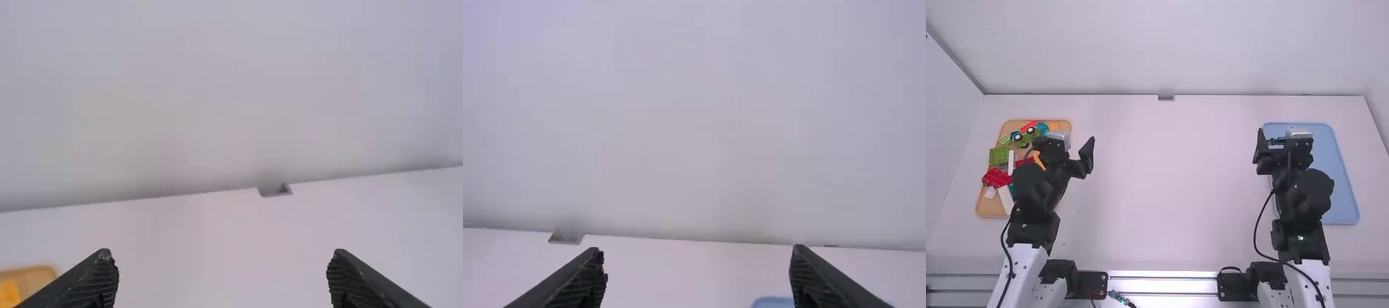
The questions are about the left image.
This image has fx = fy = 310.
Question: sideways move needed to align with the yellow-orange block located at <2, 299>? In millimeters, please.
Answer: Something like 253 mm to the left.

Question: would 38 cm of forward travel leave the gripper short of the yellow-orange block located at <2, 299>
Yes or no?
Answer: no

